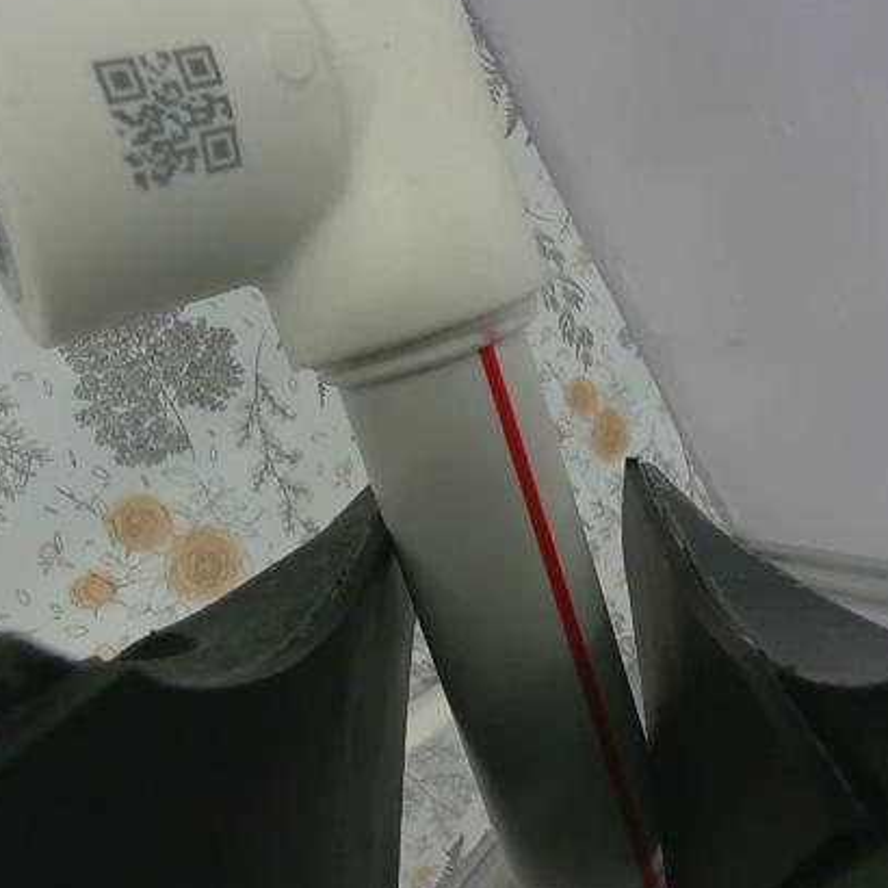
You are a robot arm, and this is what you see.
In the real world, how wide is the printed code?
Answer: 1.0 cm
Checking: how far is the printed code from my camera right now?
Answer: 7.6 cm
